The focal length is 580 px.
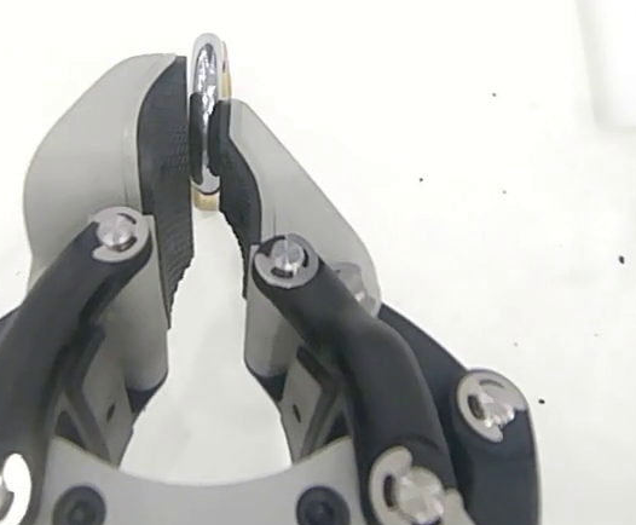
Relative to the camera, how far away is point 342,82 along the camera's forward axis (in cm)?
18.7

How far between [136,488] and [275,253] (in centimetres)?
3.9

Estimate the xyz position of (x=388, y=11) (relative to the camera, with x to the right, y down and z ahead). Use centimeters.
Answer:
(2.5, -8.3, 18.8)

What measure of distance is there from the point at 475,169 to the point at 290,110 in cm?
6.3

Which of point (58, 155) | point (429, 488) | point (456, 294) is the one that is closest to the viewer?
point (429, 488)

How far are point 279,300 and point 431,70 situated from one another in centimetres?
13.2

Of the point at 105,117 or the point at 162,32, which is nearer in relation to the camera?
the point at 105,117

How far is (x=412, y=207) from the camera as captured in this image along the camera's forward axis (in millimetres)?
194

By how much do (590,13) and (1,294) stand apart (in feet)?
0.712

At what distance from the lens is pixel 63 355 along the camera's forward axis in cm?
7.7

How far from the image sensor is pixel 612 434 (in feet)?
0.697

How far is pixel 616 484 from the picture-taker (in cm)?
21.4

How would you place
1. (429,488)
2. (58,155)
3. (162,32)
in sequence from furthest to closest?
1. (162,32)
2. (58,155)
3. (429,488)

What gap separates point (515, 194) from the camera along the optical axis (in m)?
0.201

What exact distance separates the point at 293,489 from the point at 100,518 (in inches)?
0.83

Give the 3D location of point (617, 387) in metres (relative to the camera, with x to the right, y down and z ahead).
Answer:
(0.094, 0.038, 0.212)

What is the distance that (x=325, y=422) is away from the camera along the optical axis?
0.088 m

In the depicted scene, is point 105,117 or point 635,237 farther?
point 635,237

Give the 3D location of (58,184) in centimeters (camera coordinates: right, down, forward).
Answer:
(-4.2, -1.2, 9.0)

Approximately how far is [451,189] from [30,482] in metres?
0.159

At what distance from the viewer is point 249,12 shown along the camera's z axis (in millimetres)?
178

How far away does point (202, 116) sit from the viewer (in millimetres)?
116

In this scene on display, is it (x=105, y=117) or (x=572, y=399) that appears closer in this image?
(x=105, y=117)
